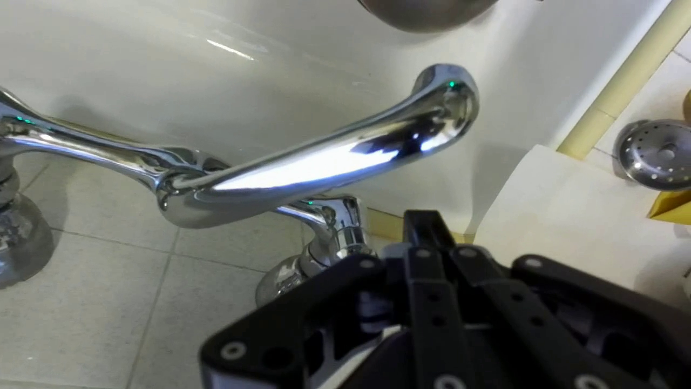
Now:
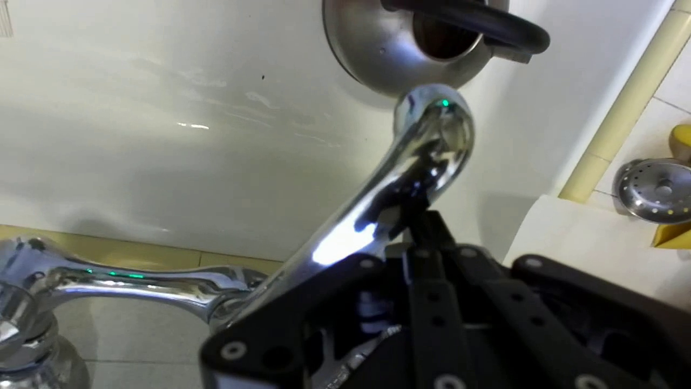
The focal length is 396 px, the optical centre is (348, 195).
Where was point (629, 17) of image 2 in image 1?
out of view
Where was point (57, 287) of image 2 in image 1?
[7, 136]
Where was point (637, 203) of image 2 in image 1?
[636, 166]
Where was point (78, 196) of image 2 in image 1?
[68, 85]
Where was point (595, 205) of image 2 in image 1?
[592, 163]
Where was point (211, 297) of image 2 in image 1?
[161, 170]
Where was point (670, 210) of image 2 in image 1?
[670, 178]
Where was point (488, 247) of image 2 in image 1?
[477, 197]
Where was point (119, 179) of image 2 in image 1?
[111, 76]
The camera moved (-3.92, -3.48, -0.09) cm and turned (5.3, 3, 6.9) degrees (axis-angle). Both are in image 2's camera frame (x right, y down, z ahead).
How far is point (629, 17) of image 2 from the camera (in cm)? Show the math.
In image 1: out of view, so can't triangulate
Depth ≈ 40.0 cm
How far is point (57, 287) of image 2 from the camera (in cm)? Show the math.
In image 1: (7, 136)
Lens distortion: small
Corrected for the turn = (7, 136) rotated by (-5.3, -3, -6.9) degrees = (-32, 215)
Shift in x = -32 - 57 = -89 px
Pixels from centre = -32 - 348 = -380 px
Depth = (focal length · move right - pixels from centre · move ahead) / shift = (396 · (-3.92) - (-380) · (-0.09)) / (-89) = (-1552.32 - 34.2) / (-89) = -1586.52 / (-89) = 17.8 cm
